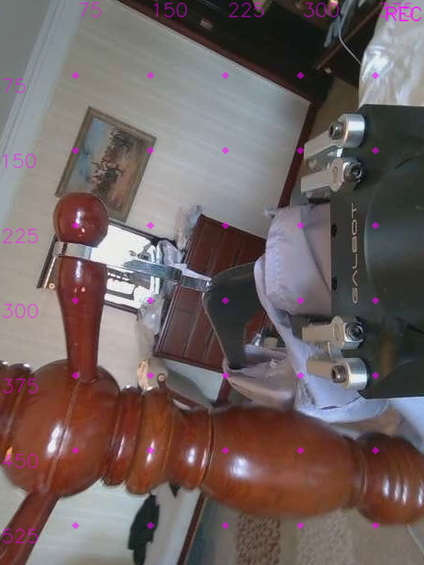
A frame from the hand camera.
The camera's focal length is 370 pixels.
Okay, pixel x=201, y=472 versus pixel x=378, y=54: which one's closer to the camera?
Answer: Pixel x=201, y=472 is closer.
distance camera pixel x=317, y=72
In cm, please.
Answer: Roughly 345 cm.
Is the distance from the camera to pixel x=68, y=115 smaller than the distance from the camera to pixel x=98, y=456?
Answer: No
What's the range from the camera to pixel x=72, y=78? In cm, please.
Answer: The depth is 309 cm.
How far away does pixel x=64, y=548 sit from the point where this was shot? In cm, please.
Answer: It's roughly 314 cm from the lens.
